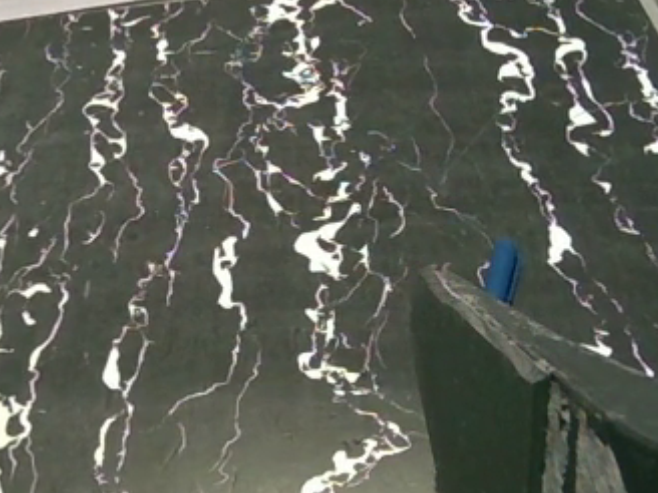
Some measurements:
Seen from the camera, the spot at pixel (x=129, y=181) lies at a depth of 21.1 in.
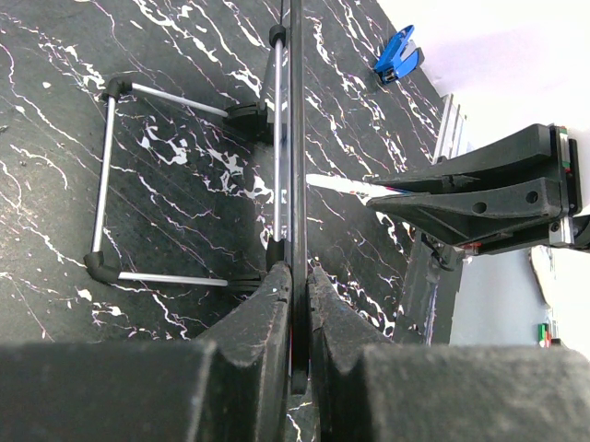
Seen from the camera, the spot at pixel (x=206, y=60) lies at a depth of 15.0 in.
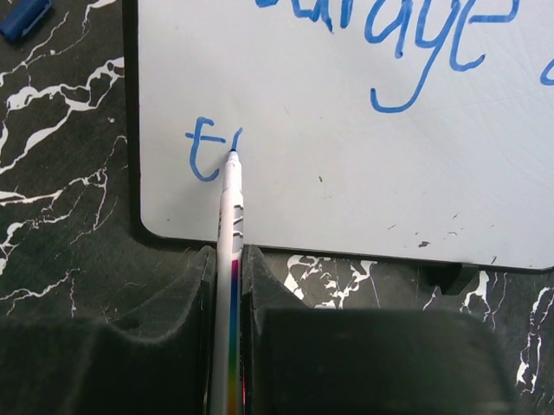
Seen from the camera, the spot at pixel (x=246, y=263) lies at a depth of 4.9 in.
